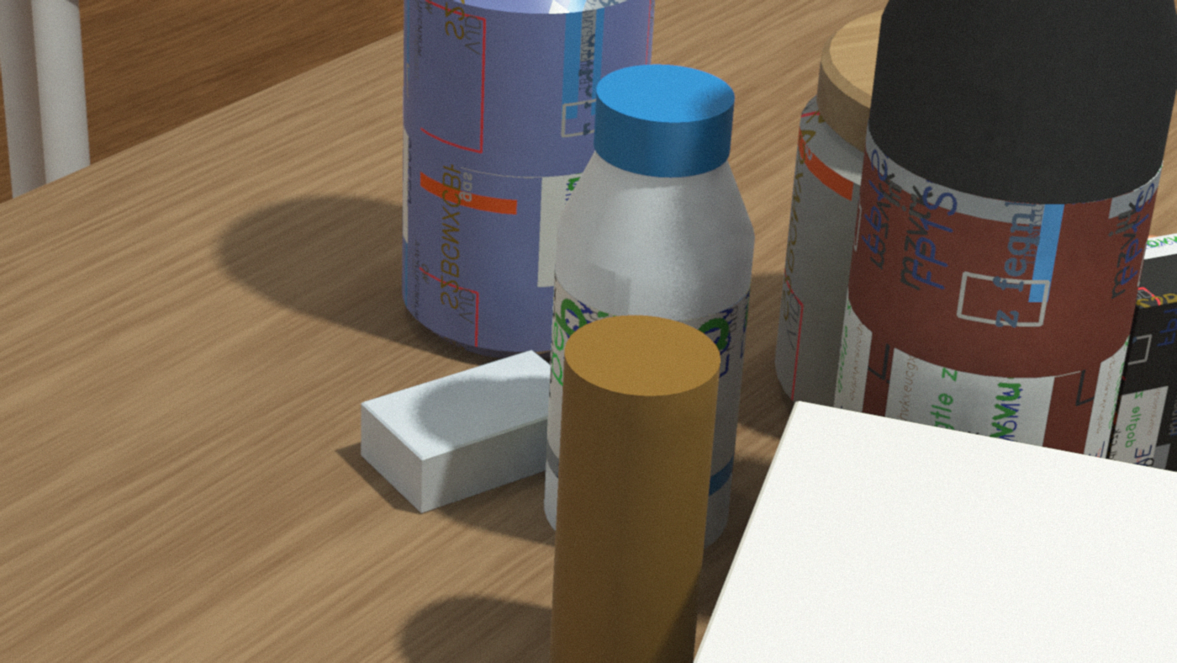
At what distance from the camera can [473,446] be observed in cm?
53.8

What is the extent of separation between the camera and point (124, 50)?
235.8 cm

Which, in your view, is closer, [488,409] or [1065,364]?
[1065,364]

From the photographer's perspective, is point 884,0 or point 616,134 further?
point 884,0

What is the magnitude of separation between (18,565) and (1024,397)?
0.23m

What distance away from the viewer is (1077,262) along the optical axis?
1.466ft

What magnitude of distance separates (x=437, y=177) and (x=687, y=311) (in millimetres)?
109

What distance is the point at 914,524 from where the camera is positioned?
42.1 centimetres

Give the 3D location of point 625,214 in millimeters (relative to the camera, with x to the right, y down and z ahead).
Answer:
(8, -25, 487)

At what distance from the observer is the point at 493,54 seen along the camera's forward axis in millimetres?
552

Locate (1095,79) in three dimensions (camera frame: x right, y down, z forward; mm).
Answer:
(96, -48, 427)

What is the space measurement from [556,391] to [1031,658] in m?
0.16

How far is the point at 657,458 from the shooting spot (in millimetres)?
447

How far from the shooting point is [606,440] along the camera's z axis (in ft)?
1.46

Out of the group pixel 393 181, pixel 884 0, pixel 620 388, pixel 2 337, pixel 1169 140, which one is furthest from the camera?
pixel 884 0

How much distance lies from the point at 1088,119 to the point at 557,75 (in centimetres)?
16.3

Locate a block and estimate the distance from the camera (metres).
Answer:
[461, 432], 0.540 metres

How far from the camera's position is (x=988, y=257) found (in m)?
0.45
